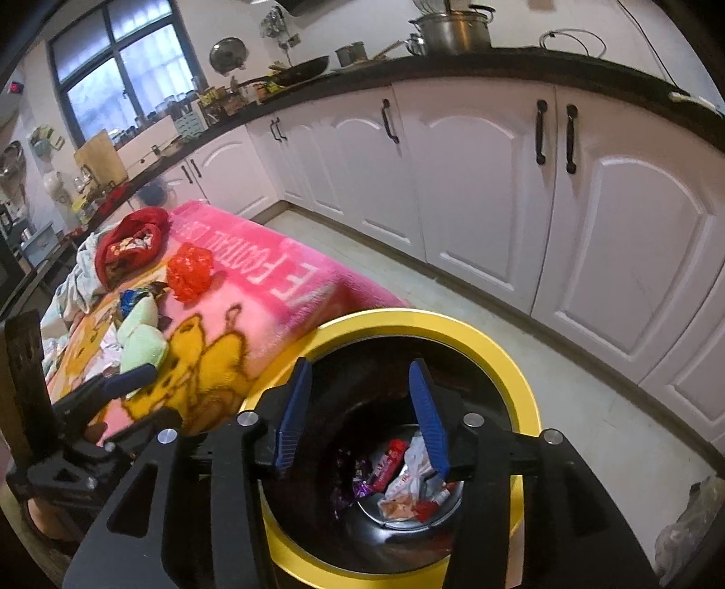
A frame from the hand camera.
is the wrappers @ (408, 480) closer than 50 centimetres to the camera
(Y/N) Y.
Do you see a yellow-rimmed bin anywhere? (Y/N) Y.
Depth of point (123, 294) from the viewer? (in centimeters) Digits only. 34.0
